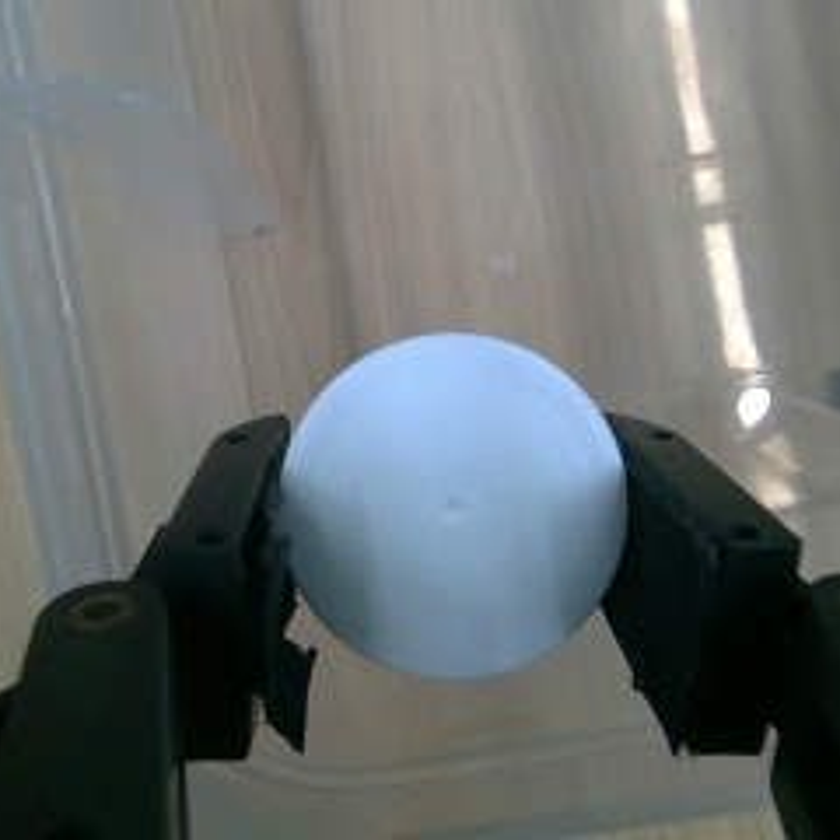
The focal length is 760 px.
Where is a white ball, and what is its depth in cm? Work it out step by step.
Location: (453, 477)
Endpoints: (453, 334), (453, 677)
Apparent size = 677 - 334 = 343 px
Actual size ≈ 3.9 cm
Depth = focal length * actual size / apparent size = 760 * 3.9 / 343 = 8.6 cm
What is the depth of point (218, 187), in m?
0.188
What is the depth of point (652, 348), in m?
0.186
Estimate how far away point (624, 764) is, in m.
0.196
